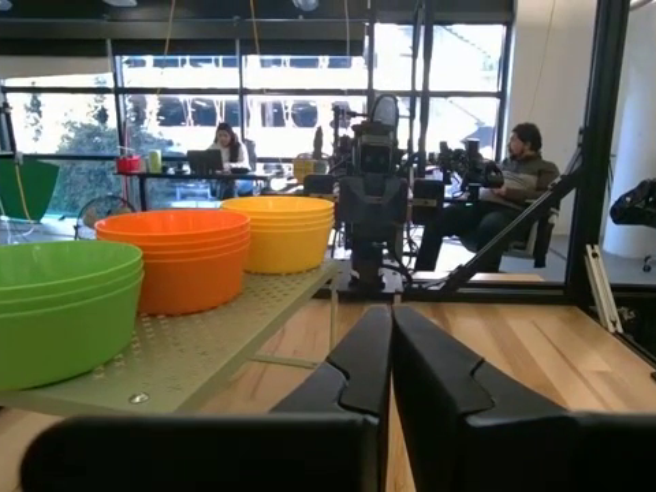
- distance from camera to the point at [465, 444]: 56 millimeters
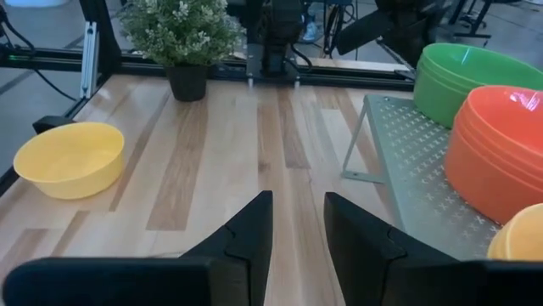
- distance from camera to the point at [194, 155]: 430 millimeters
